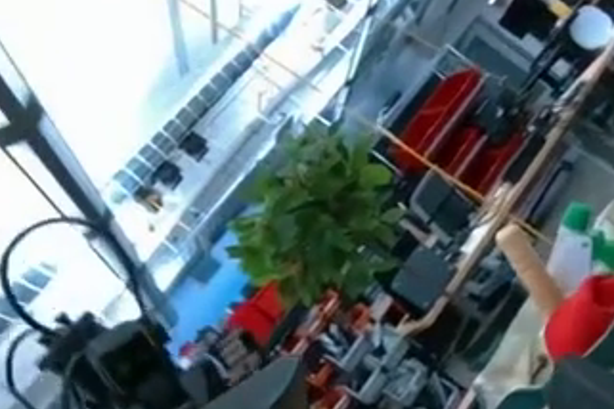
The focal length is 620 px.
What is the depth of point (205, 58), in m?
4.636
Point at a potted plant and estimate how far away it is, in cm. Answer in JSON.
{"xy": [316, 234], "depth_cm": 70.1}
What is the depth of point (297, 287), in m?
0.770
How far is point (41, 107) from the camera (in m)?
2.280
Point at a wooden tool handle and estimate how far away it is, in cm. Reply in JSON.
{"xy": [511, 239], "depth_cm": 40.0}
